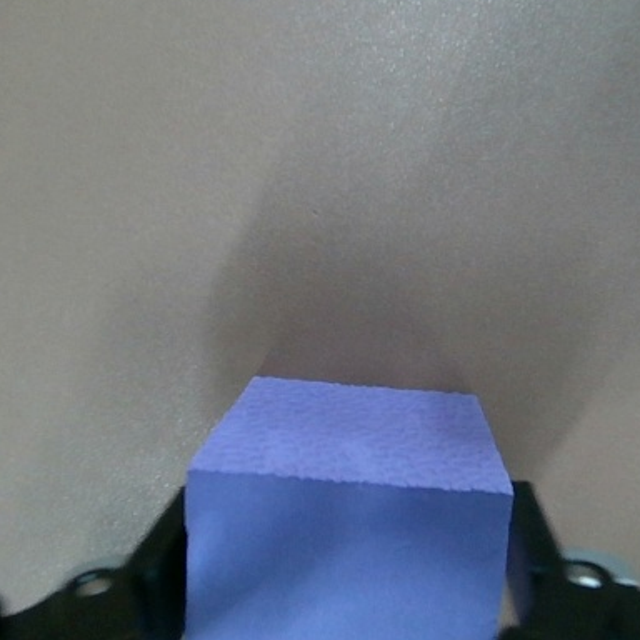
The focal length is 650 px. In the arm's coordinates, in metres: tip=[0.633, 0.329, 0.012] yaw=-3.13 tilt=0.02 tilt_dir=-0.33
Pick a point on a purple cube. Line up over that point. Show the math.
Purple cube: at (344, 527)
Where the gripper would land: (356, 505)
Gap right in the picture ≈ 0.002 m
Gap up in the picture ≈ 0.019 m, ignoring height (the point only appears below the landing spot because of the viewpoint)
Picture right, in the arm's axes = (cos(yaw), sin(yaw)) = (cos(-3.13), sin(-3.13)) = (-1.000, -0.012)
Picture up, in the arm's axes = (-sin(yaw), cos(yaw)) = (0.012, -1.000)
Move = gap right × picture right + gap up × picture up = 0.002 × (-1.000, -0.012) + 0.019 × (0.012, -1.000) = (-0.002, -0.019) m
Goal = tip + move = (0.633, 0.329) + (-0.002, -0.019) = (0.631, 0.310) m
Length of the move = √((-0.002)² + (-0.019)²) = 0.019 m
Lined up to begin with (within 0.02 m)? 0.019 < 0.02, so yes
